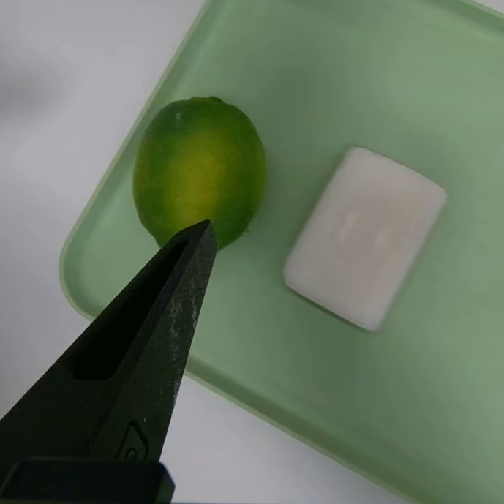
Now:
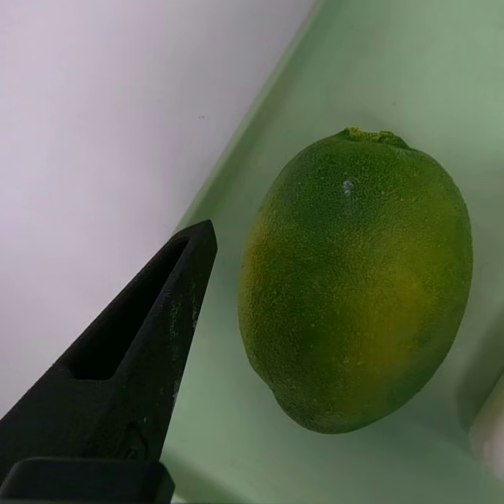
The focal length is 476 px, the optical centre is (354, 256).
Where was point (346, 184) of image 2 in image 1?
[177, 114]
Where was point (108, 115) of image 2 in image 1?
[71, 112]
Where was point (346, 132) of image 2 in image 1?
[192, 98]
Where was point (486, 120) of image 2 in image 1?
[292, 96]
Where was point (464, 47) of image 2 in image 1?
[277, 57]
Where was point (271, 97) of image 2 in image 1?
[167, 94]
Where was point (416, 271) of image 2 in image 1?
[212, 152]
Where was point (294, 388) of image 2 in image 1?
[157, 222]
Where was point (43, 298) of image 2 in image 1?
[31, 223]
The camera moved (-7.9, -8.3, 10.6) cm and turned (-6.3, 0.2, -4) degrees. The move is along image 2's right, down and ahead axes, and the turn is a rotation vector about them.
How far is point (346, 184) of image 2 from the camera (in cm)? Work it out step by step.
Match in image 1: (177, 114)
Lens distortion: small
With the camera's turn undone = (177, 114) rotated by (6.3, -0.2, 4) degrees = (180, 42)
Shift in x = 180 - 346 = -166 px
Pixels from centre = 180 - 354 = -174 px
Depth = (focal length * move right - pixels from centre * move ahead) / shift = (476 * (-7.9) - (-174) * 10.6) / (-166) = (-3760.4 - (-1844.4)) / (-166) = -1916 / (-166) = 11.5 cm
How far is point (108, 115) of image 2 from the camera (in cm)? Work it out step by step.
Match in image 1: (71, 112)
Lens distortion: small
With the camera's turn undone = (71, 112) rotated by (6.3, -0.2, 4) degrees = (70, 32)
Shift in y = 32 - 115 = -83 px
Pixels from centre = 32 - 256 = -224 px
Depth = (focal length * move down - pixels from centre * move ahead) / shift = (476 * (-8.3) - (-224) * 10.6) / (-83) = (-3950.8 - (-2374.4)) / (-83) = -1576.4 / (-83) = 19.0 cm
